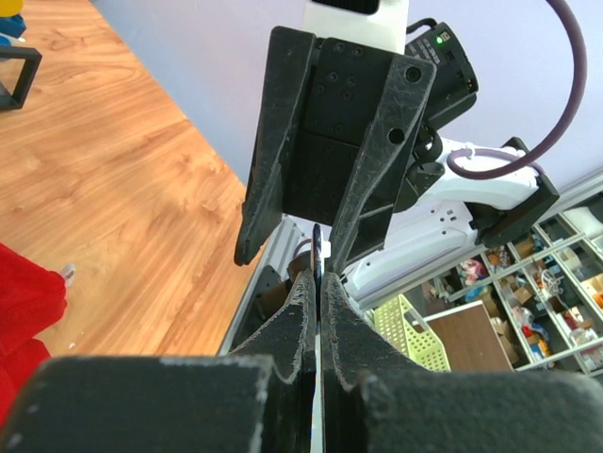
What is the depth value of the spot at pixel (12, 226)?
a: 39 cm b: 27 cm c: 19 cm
a
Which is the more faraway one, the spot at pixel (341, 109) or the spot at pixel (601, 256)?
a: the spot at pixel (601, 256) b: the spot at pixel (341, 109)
a
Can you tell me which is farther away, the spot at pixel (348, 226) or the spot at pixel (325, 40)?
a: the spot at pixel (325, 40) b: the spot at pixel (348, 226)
a
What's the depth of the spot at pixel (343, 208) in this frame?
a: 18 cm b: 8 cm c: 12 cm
a
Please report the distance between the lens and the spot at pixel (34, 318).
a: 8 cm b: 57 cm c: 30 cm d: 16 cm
c
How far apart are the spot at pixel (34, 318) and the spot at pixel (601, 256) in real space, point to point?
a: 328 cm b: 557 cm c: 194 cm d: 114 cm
b
